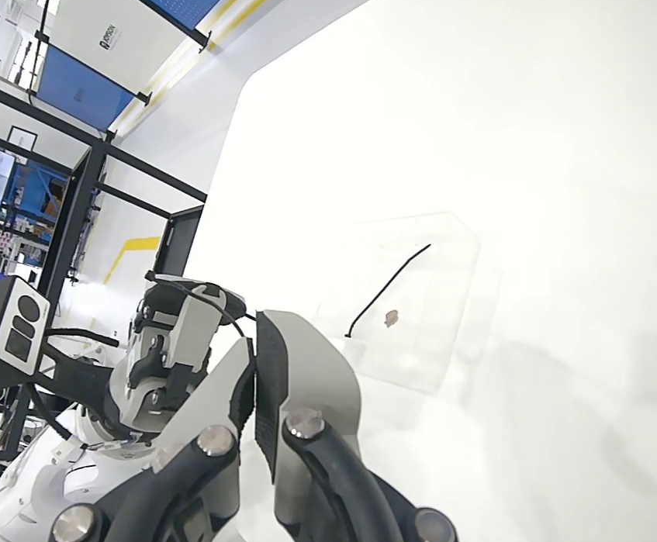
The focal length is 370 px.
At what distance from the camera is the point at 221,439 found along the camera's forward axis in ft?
0.253

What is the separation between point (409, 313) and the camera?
0.982 feet

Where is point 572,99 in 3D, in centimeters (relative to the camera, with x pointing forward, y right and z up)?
(28.1, 15.9, 11.1)

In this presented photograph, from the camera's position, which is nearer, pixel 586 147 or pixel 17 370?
pixel 17 370

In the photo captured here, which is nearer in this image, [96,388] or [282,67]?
[96,388]

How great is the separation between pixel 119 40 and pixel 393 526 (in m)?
4.329

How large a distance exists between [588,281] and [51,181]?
4145mm

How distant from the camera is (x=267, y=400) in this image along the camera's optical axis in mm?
102

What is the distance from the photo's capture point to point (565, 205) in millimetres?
258

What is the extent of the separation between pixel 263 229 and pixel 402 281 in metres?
0.230

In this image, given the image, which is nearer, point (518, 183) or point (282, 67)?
point (518, 183)

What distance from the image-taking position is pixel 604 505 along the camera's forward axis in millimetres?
187

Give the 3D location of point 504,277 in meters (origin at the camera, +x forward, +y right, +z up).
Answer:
(0.265, 0.111, -0.007)

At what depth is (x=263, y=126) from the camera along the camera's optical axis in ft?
1.906

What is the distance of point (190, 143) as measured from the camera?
2738mm

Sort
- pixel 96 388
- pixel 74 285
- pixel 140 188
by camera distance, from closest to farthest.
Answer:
pixel 96 388 → pixel 140 188 → pixel 74 285

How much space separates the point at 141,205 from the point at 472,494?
56.72 inches

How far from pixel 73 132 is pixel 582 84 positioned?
3.183 ft

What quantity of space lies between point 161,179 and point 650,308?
1.071 m

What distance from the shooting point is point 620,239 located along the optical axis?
0.231 m

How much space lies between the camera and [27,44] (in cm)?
370.7

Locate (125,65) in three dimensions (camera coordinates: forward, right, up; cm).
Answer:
(357.3, -198.4, 200.1)

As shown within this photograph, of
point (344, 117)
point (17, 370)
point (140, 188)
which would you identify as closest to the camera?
point (17, 370)
